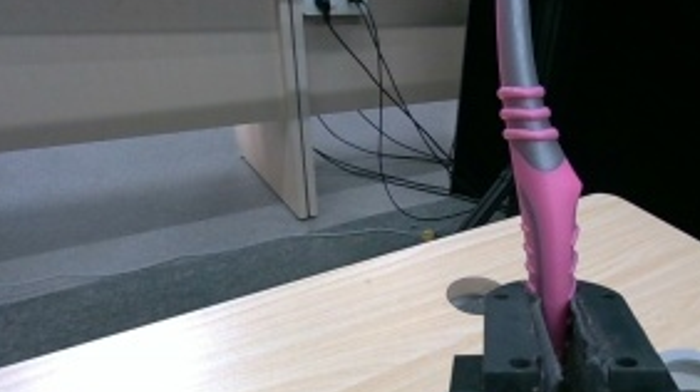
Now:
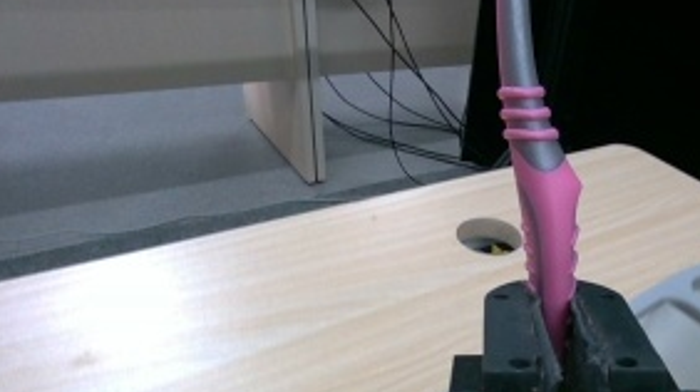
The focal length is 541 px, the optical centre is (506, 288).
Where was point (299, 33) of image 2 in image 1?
[289, 76]
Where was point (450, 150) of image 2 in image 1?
[440, 182]
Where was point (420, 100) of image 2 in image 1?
[409, 133]
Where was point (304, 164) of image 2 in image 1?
[296, 201]
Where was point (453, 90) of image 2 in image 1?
[440, 123]
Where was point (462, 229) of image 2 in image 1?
[452, 288]
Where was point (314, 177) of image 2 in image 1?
[306, 213]
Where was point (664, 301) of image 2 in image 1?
hidden
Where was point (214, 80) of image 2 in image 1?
[207, 124]
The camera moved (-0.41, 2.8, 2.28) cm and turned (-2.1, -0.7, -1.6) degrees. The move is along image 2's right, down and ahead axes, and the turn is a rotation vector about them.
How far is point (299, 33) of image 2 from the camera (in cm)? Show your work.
In image 1: (289, 76)
Lens distortion: small
With the camera's turn undone = (289, 76) rotated by (2.1, 0.7, 1.6) degrees = (300, 48)
Disparity in y = 48 - 33 = 15 px
Pixels from centre = 48 - 288 = -240 px
Depth = (focal length · move down - pixels from centre · move ahead) / disparity = (541 · 2.8 - (-240) · 2.28) / 15 = (1514.8 - (-547.2)) / 15 = 2062 / 15 = 137.5 cm
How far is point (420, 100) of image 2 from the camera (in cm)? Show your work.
In image 1: (409, 133)
Lens distortion: small
With the camera's turn undone = (409, 133) rotated by (2.1, 0.7, 1.6) degrees = (419, 109)
Disparity in y = 109 - 100 = 9 px, too small to triangulate
Estimated depth ≈ 200.7 cm
